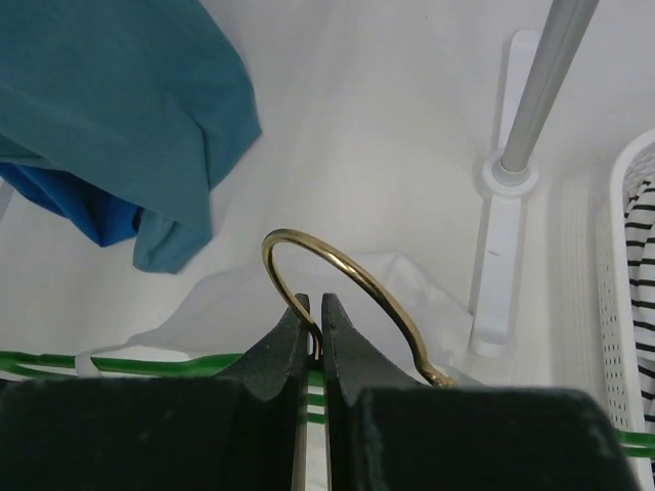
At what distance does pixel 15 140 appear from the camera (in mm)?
296

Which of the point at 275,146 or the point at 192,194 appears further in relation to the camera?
the point at 275,146

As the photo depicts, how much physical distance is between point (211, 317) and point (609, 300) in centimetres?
37.8

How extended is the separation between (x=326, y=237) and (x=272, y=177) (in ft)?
0.34

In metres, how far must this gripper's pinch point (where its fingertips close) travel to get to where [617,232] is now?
0.28

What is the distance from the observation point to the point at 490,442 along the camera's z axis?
0.102 ft

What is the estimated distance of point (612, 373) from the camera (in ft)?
1.07

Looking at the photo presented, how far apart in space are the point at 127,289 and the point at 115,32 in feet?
0.89

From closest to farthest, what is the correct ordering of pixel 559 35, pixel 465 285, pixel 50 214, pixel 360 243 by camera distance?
pixel 559 35, pixel 465 285, pixel 360 243, pixel 50 214

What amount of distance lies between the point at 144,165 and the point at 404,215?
0.897ft

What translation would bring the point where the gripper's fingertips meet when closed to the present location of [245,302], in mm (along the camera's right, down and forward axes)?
(-85, 37, 284)

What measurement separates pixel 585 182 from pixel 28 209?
67.3 centimetres

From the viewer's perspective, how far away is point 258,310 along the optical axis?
42.7cm

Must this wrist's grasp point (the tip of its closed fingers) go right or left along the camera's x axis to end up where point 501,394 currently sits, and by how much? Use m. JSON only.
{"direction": "right", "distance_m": 0.018}

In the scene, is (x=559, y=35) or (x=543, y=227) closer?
(x=559, y=35)

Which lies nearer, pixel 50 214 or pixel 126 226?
pixel 126 226

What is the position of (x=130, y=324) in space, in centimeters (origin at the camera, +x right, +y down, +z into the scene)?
(-22.1, 8.5, 44.7)

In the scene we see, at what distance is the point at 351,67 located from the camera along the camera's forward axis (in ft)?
1.68

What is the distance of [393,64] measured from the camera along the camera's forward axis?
0.50m

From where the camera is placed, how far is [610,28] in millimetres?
469

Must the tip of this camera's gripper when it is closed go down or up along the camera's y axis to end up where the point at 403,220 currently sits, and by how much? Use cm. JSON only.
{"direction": "up", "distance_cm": 5.1}

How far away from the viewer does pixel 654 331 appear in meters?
0.32

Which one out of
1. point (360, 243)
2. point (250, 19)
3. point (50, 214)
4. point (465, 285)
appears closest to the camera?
point (465, 285)

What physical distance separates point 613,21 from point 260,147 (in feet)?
1.47

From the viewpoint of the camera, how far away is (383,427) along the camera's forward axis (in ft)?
0.10

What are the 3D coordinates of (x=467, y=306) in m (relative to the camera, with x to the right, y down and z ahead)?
(0.139, 0.057, 0.397)

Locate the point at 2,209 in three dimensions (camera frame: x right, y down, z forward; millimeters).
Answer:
(-428, -52, 522)
